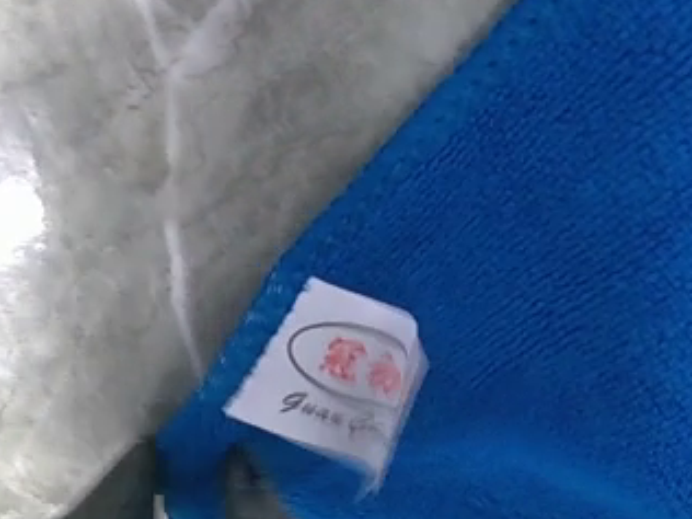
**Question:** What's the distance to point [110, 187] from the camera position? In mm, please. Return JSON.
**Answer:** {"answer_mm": 119}

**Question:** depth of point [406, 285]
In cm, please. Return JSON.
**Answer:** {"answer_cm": 13.0}

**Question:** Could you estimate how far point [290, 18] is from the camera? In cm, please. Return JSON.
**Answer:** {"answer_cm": 11.2}

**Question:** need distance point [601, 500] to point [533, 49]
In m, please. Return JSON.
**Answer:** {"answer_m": 0.079}

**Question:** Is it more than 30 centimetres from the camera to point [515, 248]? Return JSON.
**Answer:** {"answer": false}

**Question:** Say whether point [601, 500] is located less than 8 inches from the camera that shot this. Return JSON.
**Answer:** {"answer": true}

